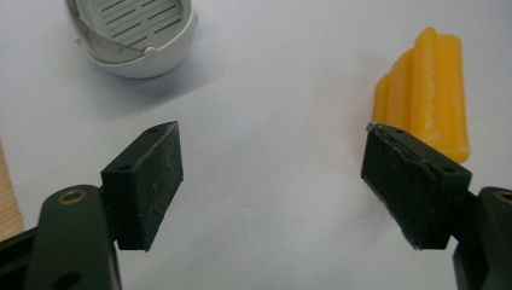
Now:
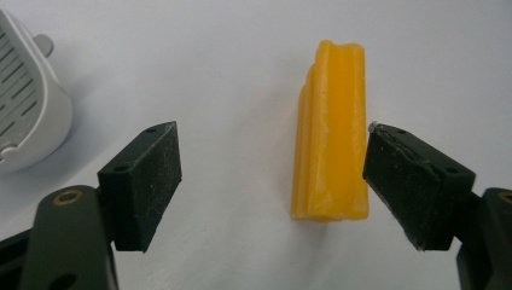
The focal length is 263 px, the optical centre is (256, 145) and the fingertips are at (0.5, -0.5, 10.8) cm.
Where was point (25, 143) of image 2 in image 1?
[163, 49]
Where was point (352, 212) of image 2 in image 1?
[456, 151]
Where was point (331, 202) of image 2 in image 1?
[439, 138]
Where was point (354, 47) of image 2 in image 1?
[452, 38]
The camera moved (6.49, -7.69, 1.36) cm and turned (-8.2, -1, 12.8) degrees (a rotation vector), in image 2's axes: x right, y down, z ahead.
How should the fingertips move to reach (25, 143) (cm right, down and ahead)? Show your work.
Match in image 1: (163, 49)
Lens distortion: small
Without the rotation = (163, 49) rotated by (8.2, 1, -12.8) degrees = (139, 29)
Parallax in x = 139 − 25 = 114 px
Pixels from centre = 139 − 256 = -117 px
Depth = (focal length × move right − pixels from centre × move ahead) ÷ parallax = (263 × 6.49 − (-117) × 1.36) ÷ 114 = (1706.87 − (-159.12)) ÷ 114 = 1865.99 ÷ 114 = 16.4 cm
Right of the camera = (x − centre x) × depth ÷ focal length = (25 − 256) × 16.4 ÷ 263 = -14.4 cm
Down from the camera = (y − centre y) × depth ÷ focal length = (143 − 145) × 16.4 ÷ 263 = -0.1 cm
Offset = (right, down, depth) − fingertips = (-14.4, -0.1, 16.4) − (0.5, -0.5, 10.8) = (-14.9, 0.4, 5.6) cm
Between the fingers? no
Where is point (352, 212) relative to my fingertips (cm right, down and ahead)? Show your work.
Match in image 1: (456, 151)
Lens distortion: small
Without the rotation = (456, 151) rotated by (8.2, 1, -12.8) degrees = (459, 67)
Parallax in y = 67 − 212 = -145 px
Pixels from centre = 67 − 145 = -78 px
Depth = (focal length × move down − pixels from centre × move ahead) ÷ parallax = (263 × (-7.69) − (-78) × 1.36) ÷ (-145) = (-2022.47 − (-106.08)) ÷ (-145) = -1916.39 ÷ (-145) = 13.2 cm
Right of the camera = (x − centre x) × depth ÷ focal length = (352 − 256) × 13.2 ÷ 263 = 4.8 cm
Down from the camera = (y − centre y) × depth ÷ focal length = (212 − 145) × 13.2 ÷ 263 = 3.4 cm
Offset = (right, down, depth) − fingertips = (4.8, 3.4, 13.2) − (0.5, -0.5, 10.8) = (4.3, 3.9, 2.4) cm
Between the fingers? no
